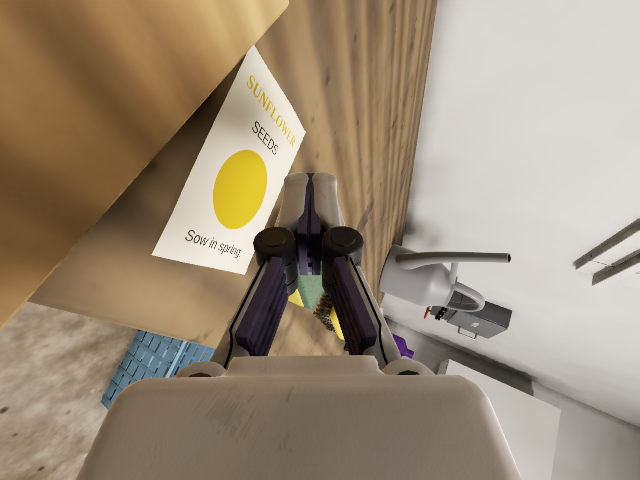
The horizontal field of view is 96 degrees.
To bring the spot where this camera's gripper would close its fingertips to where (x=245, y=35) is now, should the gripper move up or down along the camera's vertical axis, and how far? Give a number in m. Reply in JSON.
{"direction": "up", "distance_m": 0.068}

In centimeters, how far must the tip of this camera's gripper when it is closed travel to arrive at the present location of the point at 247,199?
6.4

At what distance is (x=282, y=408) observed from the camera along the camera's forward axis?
50mm

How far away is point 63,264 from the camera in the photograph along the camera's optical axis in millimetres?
103

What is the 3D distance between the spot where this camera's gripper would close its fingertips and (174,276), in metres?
0.080

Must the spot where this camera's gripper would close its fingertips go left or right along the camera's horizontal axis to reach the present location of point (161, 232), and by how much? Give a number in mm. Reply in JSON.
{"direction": "left", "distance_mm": 69}

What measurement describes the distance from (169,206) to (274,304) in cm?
7.8

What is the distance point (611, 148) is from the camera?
0.509m

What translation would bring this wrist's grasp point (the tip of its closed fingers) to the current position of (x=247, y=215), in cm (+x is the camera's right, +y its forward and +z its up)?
(-4.3, 5.2, 0.2)

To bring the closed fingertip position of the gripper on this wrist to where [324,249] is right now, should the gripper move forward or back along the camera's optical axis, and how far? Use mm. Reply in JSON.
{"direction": "back", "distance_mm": 35}

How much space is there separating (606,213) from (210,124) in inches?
32.65

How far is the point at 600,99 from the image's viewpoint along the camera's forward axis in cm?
45.4

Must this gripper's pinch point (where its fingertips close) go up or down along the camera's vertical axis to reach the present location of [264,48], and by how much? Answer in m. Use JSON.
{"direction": "up", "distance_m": 0.089}

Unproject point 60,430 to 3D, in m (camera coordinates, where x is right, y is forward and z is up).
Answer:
(-0.977, 1.088, -0.717)

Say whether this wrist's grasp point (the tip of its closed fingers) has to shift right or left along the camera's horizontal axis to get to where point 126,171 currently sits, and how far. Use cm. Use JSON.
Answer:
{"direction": "left", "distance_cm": 5.7}

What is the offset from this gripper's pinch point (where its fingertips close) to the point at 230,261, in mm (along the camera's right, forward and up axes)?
(-54, 53, -28)

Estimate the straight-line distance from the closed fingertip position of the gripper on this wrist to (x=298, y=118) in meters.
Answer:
0.101

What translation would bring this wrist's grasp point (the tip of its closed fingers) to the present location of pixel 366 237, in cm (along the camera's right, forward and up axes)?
(9.0, 39.6, -0.9)

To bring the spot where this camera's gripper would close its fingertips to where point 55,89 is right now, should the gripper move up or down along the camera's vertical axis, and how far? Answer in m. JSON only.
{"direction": "up", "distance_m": 0.023}

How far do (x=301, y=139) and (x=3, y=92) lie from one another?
6.69 inches
